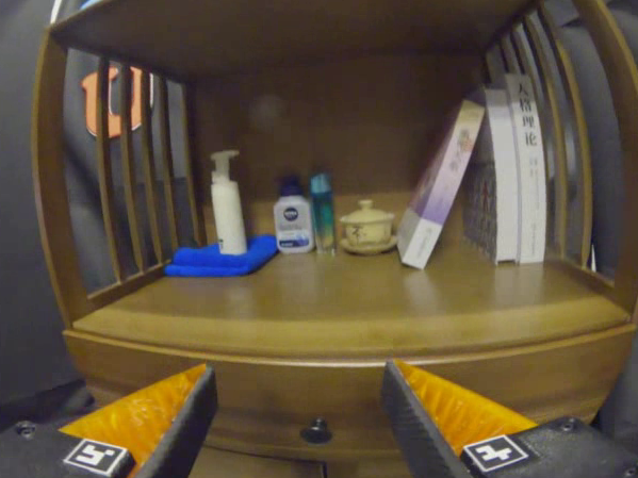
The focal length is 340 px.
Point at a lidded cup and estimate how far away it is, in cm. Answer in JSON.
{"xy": [369, 228], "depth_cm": 47.6}
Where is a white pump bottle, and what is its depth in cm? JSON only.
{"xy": [227, 204], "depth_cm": 53.4}
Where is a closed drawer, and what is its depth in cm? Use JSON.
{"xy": [345, 398], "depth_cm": 21.9}
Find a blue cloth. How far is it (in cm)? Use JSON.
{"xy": [216, 260], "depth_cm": 47.2}
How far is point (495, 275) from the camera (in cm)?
33.4
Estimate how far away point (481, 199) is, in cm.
40.7
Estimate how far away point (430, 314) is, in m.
0.270
